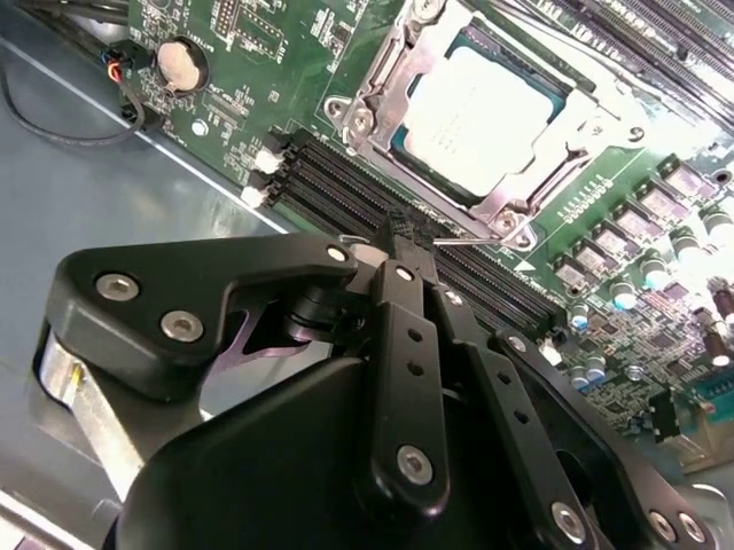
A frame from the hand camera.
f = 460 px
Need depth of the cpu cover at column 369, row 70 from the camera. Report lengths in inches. 6.5 in
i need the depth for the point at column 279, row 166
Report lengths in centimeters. 19.0 cm
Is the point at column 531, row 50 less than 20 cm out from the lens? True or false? true
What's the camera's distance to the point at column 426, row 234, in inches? 6.1 in
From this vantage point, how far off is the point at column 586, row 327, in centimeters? 20.2 cm
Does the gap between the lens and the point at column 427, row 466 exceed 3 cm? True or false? true
